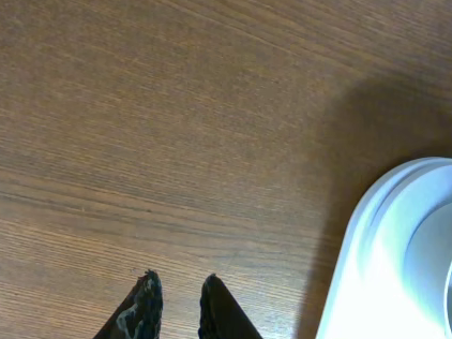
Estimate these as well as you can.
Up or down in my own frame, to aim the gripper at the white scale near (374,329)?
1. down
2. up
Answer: 1. down
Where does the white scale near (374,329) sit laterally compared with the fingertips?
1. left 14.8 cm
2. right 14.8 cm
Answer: 2. right 14.8 cm
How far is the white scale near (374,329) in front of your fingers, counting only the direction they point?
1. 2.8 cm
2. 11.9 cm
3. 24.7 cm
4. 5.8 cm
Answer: 2. 11.9 cm
